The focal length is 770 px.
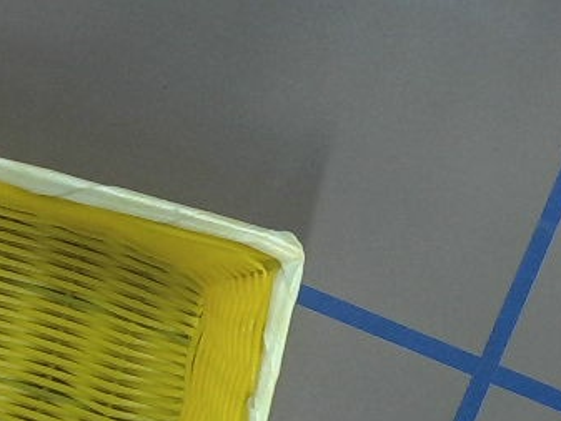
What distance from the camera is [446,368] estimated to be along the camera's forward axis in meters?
0.39

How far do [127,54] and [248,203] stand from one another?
0.09 meters

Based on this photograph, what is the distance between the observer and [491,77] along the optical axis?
382 mm

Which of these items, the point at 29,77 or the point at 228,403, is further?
the point at 29,77

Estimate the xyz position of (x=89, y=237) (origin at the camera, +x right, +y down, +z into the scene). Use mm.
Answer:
(-89, 12, 365)

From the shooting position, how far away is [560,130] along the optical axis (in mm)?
384

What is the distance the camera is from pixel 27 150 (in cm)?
37.7

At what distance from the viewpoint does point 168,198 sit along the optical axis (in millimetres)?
380

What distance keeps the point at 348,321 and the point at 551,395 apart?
0.369 feet

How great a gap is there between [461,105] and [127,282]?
18.6 cm

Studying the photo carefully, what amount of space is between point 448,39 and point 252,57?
99 mm

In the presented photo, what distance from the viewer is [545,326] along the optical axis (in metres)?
0.39

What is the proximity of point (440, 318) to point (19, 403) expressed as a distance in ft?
0.68

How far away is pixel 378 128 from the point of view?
381 millimetres

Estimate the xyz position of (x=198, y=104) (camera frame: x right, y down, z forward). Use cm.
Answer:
(-4.0, -5.2, 37.9)

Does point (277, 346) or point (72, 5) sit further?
point (72, 5)

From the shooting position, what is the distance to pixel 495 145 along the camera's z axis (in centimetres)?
38.3

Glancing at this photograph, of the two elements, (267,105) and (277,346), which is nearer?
(277,346)

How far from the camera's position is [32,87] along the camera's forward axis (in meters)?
0.38

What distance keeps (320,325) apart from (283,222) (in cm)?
5.5

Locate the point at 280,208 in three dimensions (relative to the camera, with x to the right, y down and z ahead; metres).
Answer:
(0.000, -0.001, 0.381)
